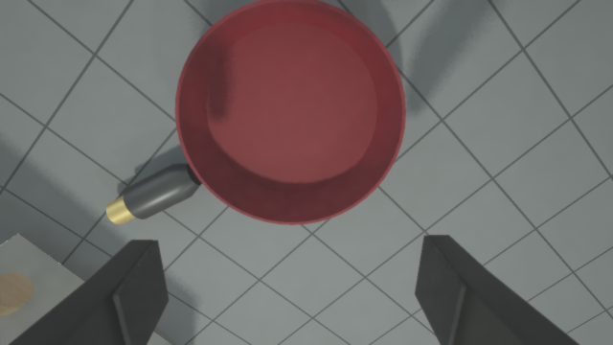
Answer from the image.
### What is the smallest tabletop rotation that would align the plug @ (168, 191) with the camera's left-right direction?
26°.

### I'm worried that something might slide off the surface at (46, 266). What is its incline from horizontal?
90°.

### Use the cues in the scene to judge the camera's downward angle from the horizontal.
67°.

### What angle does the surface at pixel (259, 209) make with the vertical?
11°.

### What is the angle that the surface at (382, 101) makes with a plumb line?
26°.

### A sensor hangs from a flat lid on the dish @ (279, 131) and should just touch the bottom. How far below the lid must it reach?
2 cm.

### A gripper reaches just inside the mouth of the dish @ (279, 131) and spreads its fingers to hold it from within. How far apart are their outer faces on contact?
8 cm.

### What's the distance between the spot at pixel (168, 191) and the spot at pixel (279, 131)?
5 cm.

